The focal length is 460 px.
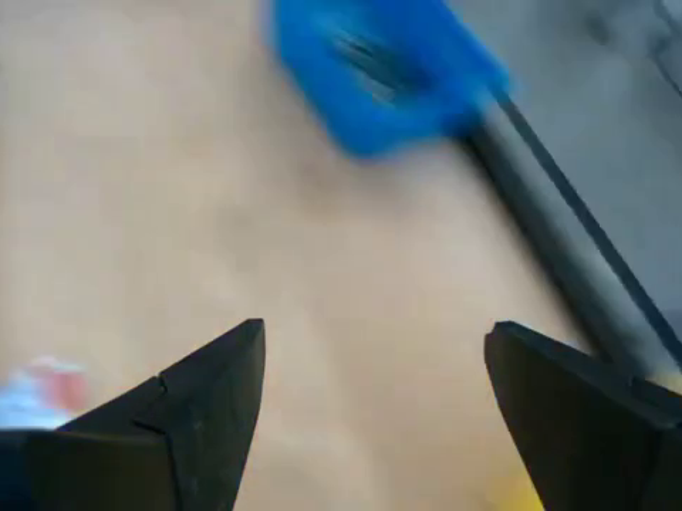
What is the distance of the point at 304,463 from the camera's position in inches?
8.58

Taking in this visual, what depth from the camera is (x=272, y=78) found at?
0.333 m

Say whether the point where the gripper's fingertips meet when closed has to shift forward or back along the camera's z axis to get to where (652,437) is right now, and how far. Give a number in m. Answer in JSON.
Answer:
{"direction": "back", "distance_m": 0.050}

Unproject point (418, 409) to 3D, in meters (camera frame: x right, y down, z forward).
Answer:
(0.041, 0.082, 0.246)

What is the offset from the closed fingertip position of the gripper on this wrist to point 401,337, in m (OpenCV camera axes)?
(0.027, 0.027, 0.154)

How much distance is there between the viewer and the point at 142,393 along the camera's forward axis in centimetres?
6.8

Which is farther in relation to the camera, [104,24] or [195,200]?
[104,24]

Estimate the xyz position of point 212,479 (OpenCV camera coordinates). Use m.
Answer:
(-0.021, 0.036, 0.073)

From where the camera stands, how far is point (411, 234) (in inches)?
11.80

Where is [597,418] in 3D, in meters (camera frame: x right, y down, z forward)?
(0.038, 0.024, 0.070)

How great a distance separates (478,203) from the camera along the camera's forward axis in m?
0.328

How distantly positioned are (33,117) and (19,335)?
13.5cm

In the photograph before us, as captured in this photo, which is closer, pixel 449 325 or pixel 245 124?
pixel 449 325

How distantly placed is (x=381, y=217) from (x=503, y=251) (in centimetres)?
8.7

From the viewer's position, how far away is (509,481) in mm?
241

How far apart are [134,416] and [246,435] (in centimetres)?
3.4

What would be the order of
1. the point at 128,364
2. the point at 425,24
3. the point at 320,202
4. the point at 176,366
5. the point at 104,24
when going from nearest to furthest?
the point at 176,366 < the point at 128,364 < the point at 320,202 < the point at 104,24 < the point at 425,24

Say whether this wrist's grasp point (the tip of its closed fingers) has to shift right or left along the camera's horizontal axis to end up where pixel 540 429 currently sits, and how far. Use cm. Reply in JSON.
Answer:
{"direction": "right", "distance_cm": 2.9}

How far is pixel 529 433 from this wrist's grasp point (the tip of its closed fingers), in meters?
0.038

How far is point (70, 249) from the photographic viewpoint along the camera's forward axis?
236 mm

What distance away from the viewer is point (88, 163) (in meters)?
0.262

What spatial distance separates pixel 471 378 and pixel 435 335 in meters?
0.031

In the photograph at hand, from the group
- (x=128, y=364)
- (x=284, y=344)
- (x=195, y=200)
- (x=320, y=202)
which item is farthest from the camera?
(x=320, y=202)

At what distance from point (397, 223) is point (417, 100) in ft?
0.369

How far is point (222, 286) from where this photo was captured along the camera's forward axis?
0.249 m

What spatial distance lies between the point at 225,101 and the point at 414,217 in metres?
0.149

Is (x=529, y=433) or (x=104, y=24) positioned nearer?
(x=529, y=433)
